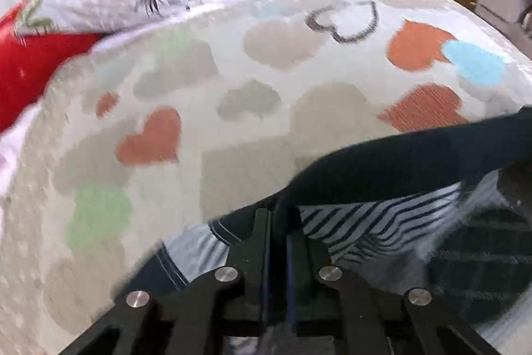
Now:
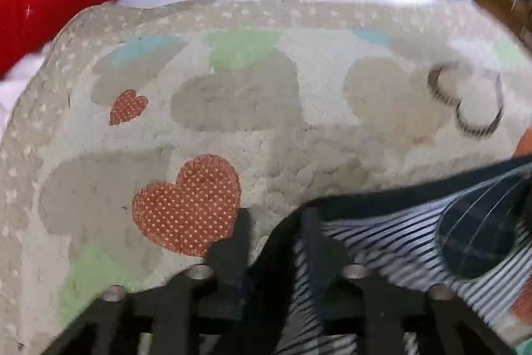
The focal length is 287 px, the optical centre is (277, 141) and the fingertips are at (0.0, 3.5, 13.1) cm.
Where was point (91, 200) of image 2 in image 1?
[89, 161]
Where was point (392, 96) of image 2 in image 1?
[280, 40]
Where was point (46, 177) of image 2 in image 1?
[56, 163]
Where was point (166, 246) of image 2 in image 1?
[138, 163]
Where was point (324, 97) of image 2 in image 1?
[230, 55]
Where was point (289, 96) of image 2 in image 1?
[206, 62]
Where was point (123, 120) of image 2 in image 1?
[104, 112]
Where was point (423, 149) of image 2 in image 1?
[306, 61]
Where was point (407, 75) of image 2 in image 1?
[291, 24]
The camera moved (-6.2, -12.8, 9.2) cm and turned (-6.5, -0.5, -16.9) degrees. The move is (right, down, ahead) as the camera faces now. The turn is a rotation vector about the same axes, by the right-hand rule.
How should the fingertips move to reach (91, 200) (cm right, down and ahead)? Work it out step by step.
Match in image 1: (89, 161)
Lens distortion: too large to triangulate
Depth ≈ 20.6 cm
Right of the camera ≈ -16.0 cm
Down from the camera ≈ 5.1 cm
Offset = (right, down, depth) - fingertips = (-16.0, 5.1, 20.6) - (0.0, 3.5, 13.1) = (-16.0, 1.6, 7.5) cm
Would closing now pinch that exact spot? no
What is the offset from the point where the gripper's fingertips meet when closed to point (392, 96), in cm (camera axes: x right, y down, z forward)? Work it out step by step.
Match in image 1: (280, 40)
Lens distortion: small
Corrected for the turn = (280, 40) rotated by (6.5, 0.5, 16.9) degrees = (318, 8)
Disparity in y = 8 - 96 = -88 px
Pixels from centre = 8 - 141 = -133 px
Depth = (focal length * move down - pixels from centre * move ahead) / disparity = (287 * (-12.8) - (-133) * 9.2) / (-88) = (-3673.6 - (-1223.6)) / (-88) = -2450 / (-88) = 27.8 cm
Right of the camera ≈ 11.9 cm
Down from the camera ≈ -4.7 cm
Offset = (right, down, depth) - fingertips = (11.9, -4.7, 27.8) - (0.0, 3.5, 13.1) = (11.9, -8.2, 14.7) cm
Would closing now pinch that exact spot? no
